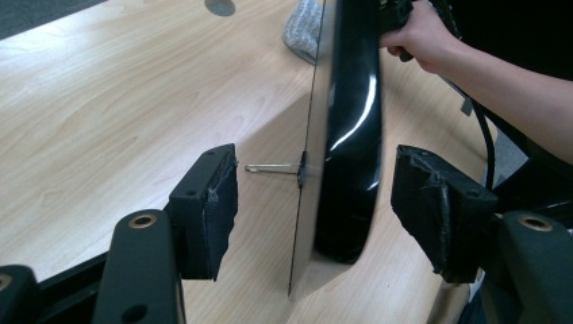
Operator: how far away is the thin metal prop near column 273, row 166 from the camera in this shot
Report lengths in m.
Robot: 0.379
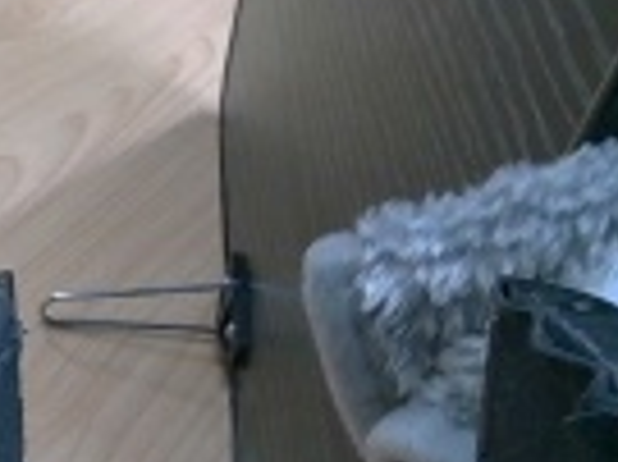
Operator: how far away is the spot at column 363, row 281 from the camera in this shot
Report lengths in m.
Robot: 0.133
